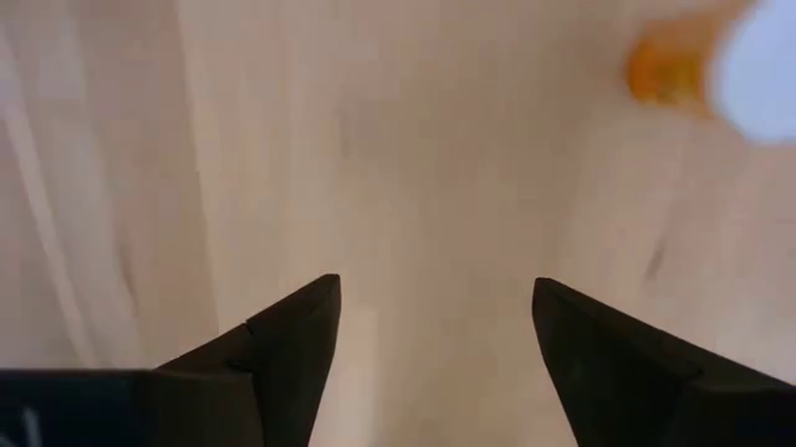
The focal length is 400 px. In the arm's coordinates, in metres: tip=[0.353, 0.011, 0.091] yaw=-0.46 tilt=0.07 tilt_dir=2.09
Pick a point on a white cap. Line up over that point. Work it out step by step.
White cap: pixel (753, 75)
Spot straight below the gripper: (433, 207)
Gap right in the image ≈ 0.088 m
Gap up in the image ≈ 0.058 m
Image right, in the arm's axes = (cos(yaw), sin(yaw)) = (cos(-0.46), sin(-0.46)) = (0.896, -0.444)
Image up, in the arm's axes = (-sin(yaw), cos(yaw)) = (0.444, 0.896)
Move = gap right × image right + gap up × image up = 0.088 × (0.896, -0.444) + 0.058 × (0.444, 0.896) = (0.105, 0.013) m
New position = tip + move = (0.353, 0.011) + (0.105, 0.013) = (0.458, 0.024) m
Length of the move = √(0.105² + 0.013²) = 0.106 m
Lined up before the move (within 0.02 m)? 0.106 ≥ 0.02, so no
